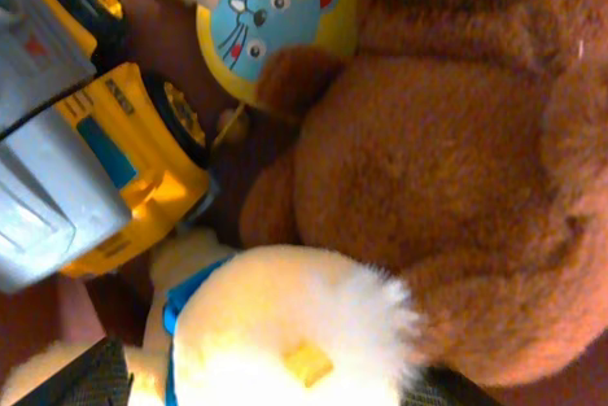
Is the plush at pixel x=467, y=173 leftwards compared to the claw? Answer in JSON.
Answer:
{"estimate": false}
